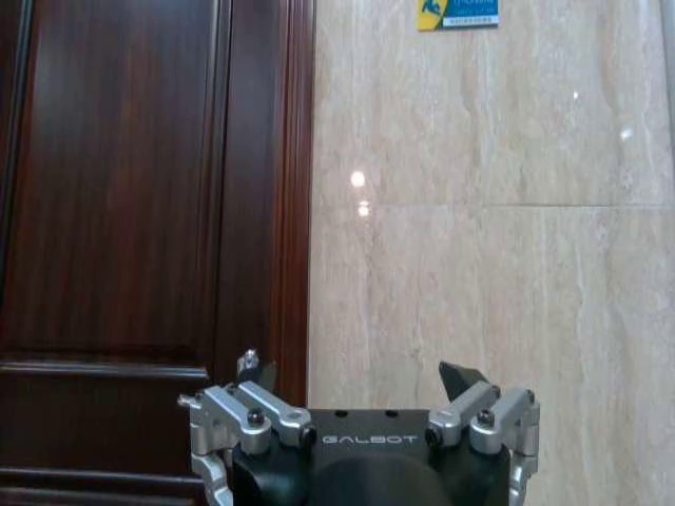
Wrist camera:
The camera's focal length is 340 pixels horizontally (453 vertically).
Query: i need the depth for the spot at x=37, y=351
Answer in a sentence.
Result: The spot at x=37, y=351 has a depth from the camera of 63.4 centimetres.
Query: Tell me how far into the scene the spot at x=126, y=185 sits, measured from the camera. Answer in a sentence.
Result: Seen from the camera, the spot at x=126, y=185 lies at a depth of 65.1 centimetres.
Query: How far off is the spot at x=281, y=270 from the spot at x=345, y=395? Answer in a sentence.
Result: The distance from the spot at x=345, y=395 to the spot at x=281, y=270 is 16.0 centimetres.
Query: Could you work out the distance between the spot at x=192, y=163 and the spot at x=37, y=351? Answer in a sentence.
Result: The real-world distance between the spot at x=192, y=163 and the spot at x=37, y=351 is approximately 38.8 centimetres.
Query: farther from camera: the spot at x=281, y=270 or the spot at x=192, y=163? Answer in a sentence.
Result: Measured from the camera, the farther of the spot at x=281, y=270 and the spot at x=192, y=163 is the spot at x=192, y=163.
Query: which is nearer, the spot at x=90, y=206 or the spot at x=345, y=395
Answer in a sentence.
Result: Of the spot at x=90, y=206 and the spot at x=345, y=395, the shallower in depth is the spot at x=345, y=395.
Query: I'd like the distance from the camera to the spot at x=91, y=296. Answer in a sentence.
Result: Measured from the camera, the spot at x=91, y=296 is 63.6 centimetres away.
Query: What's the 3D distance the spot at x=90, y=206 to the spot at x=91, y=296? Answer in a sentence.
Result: The real-world distance between the spot at x=90, y=206 and the spot at x=91, y=296 is approximately 13.1 centimetres.
